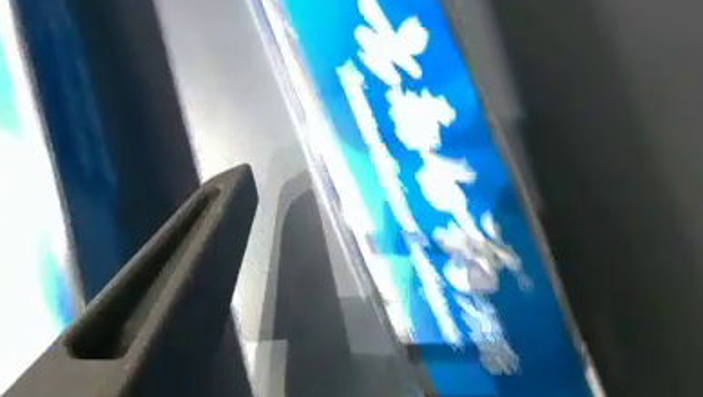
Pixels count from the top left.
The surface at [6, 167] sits 123 mm from the camera.
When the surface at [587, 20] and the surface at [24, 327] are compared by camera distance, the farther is the surface at [587, 20].
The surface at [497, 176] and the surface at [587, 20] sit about 86 mm from each other.
